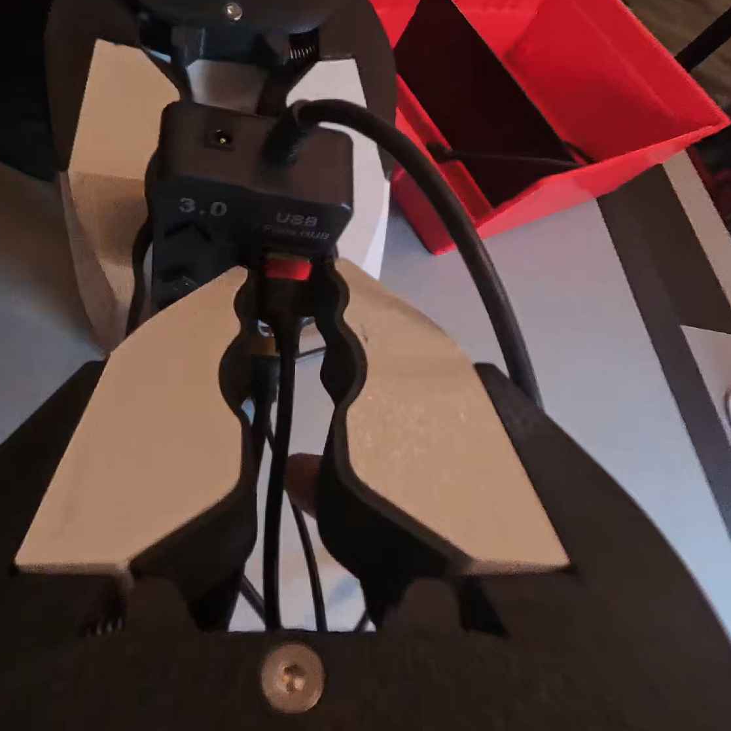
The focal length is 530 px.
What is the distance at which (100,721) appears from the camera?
48mm

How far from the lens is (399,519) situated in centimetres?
7.2

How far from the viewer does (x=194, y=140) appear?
10.4 centimetres

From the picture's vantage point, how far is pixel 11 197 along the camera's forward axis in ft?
0.82

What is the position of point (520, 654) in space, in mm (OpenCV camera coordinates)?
(14, 27, 58)

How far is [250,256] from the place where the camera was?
0.12 meters

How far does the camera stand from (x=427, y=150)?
0.38 metres

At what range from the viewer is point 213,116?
0.11 metres

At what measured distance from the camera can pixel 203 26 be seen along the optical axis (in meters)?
0.14

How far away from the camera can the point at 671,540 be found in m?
0.40
